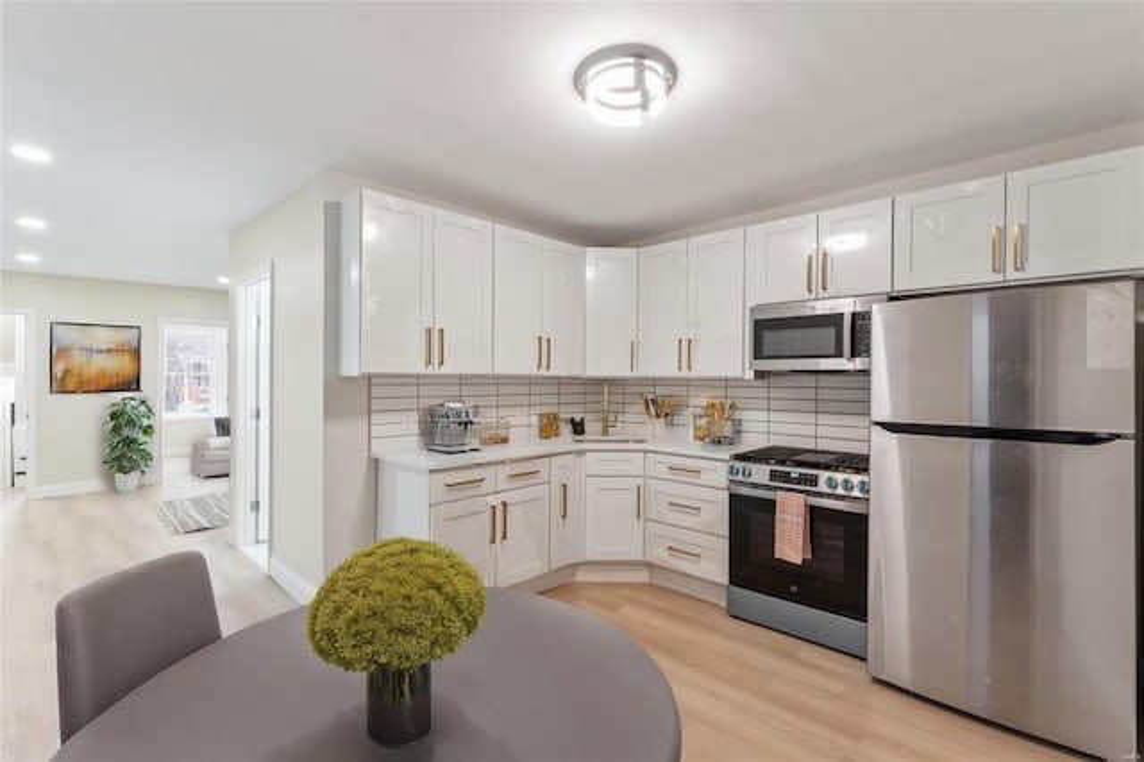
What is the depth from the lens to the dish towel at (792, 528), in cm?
282.8
